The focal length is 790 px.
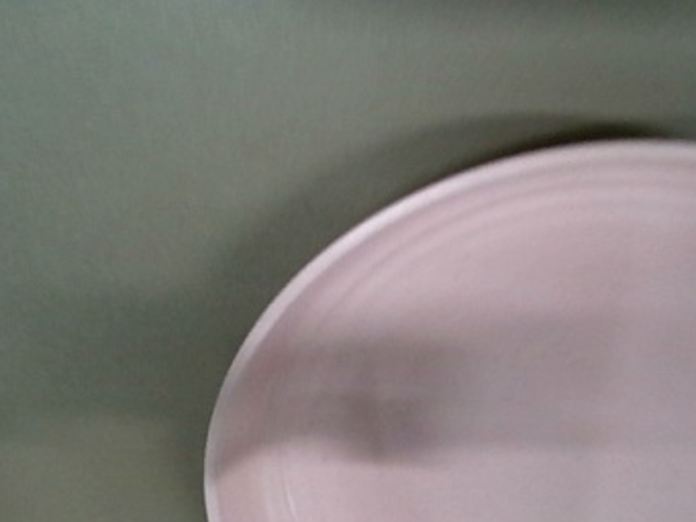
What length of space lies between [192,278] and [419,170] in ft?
0.205

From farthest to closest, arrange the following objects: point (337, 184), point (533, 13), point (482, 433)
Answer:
point (482, 433) > point (337, 184) > point (533, 13)

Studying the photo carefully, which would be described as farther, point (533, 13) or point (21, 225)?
point (21, 225)

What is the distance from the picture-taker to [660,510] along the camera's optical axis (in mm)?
207

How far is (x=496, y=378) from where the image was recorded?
198mm

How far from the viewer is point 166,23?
175 mm

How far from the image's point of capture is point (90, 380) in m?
0.217

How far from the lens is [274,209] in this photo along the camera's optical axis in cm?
18.9

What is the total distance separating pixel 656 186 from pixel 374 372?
0.271 ft

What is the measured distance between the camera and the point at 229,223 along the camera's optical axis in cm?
19.2

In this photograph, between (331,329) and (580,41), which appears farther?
(331,329)

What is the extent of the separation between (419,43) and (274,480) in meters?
0.116

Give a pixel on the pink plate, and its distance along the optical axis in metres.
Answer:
(633,451), 0.201 metres

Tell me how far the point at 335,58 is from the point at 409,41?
1.6 cm

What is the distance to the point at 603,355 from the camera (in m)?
0.190

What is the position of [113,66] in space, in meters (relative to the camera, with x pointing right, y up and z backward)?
(-0.050, 0.041, -0.180)

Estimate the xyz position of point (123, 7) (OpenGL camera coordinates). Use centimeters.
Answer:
(-4.6, 5.2, -17.5)

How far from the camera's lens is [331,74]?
17.4 centimetres
